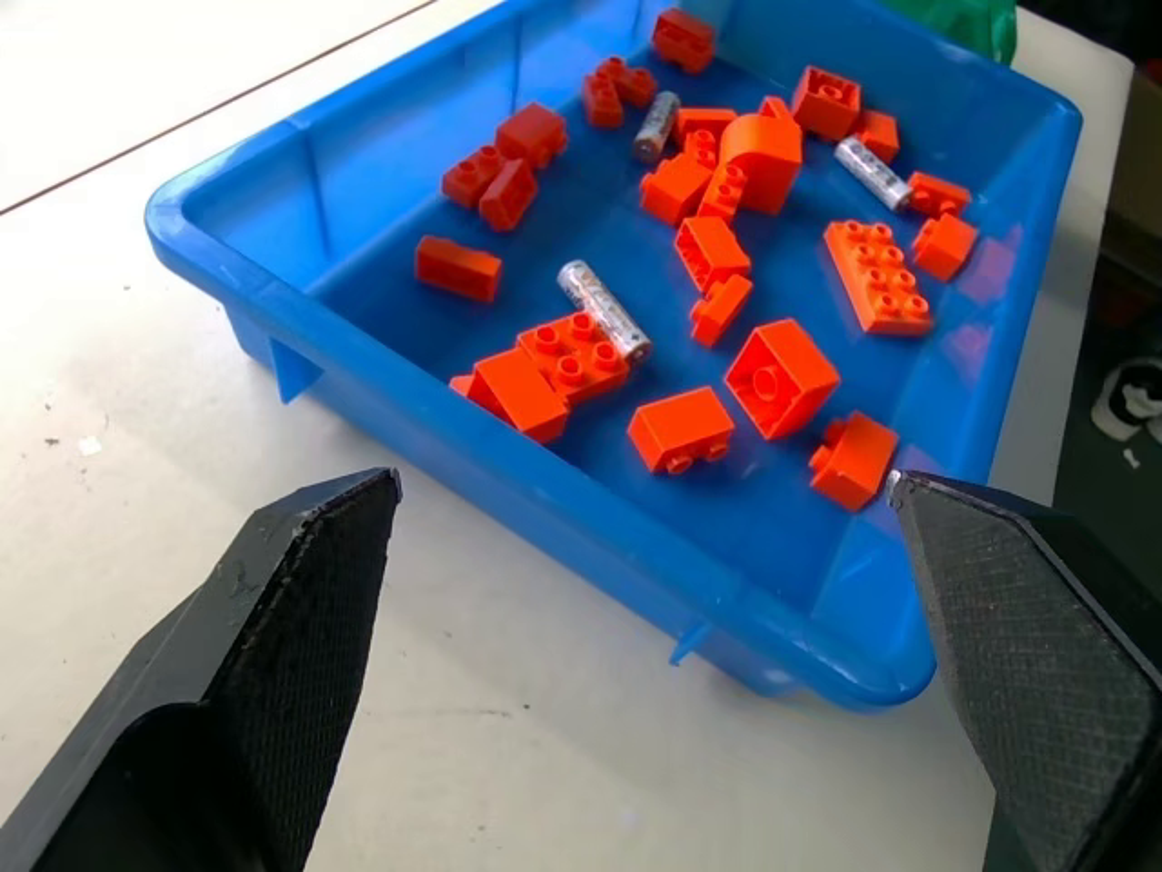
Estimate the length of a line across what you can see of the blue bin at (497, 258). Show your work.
Physical span: about 24.6 cm
Edge pixels: (187, 172), (1006, 400)
Span in the image = sqrt((1006 - 187)^2 + (400 - 172)^2) = 850 px
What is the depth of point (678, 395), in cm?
26.1
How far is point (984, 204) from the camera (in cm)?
37.5
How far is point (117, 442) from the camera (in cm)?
21.3
